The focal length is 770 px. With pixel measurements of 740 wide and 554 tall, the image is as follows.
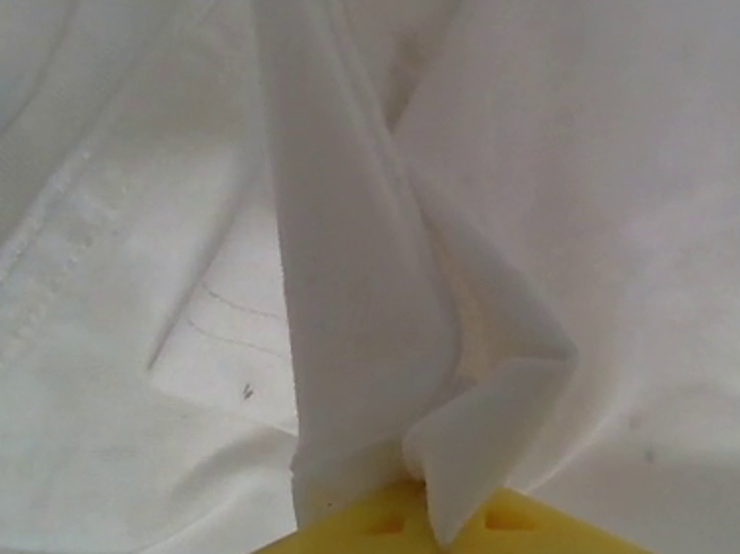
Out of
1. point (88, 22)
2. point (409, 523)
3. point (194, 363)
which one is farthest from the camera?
point (194, 363)

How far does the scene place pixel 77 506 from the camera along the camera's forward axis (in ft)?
0.558

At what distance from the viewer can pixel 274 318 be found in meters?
0.151

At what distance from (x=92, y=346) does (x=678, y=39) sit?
12.6 cm

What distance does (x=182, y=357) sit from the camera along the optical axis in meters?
0.157

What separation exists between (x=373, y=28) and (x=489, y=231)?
44 mm

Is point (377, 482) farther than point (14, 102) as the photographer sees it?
No

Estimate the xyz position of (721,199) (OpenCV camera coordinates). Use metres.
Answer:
(0.070, -0.015, 0.146)

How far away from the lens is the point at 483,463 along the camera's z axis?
88mm

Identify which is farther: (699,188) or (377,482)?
(699,188)

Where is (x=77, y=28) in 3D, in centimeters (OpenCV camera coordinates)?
(-5.0, -4.3, 13.4)

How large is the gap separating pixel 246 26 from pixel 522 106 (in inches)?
2.01

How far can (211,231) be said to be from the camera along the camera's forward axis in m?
0.146

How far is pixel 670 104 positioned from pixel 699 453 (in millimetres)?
76

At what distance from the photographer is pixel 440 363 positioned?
0.101m

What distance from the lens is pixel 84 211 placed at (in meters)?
0.146

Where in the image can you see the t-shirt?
(395, 357)

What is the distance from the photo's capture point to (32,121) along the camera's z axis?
141 millimetres
